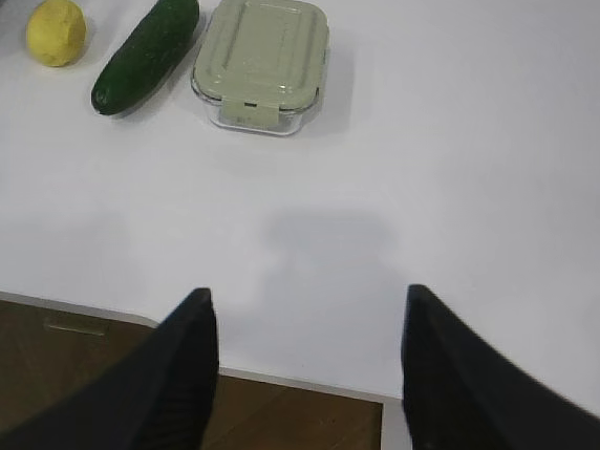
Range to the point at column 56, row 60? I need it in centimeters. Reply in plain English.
Close to 46.6 cm.
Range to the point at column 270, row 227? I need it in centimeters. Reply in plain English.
Close to 39.8 cm.
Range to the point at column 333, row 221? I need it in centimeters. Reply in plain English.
Close to 40.6 cm.
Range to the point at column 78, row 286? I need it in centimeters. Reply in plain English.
Close to 35.9 cm.
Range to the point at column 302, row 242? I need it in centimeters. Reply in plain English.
Close to 39.2 cm.
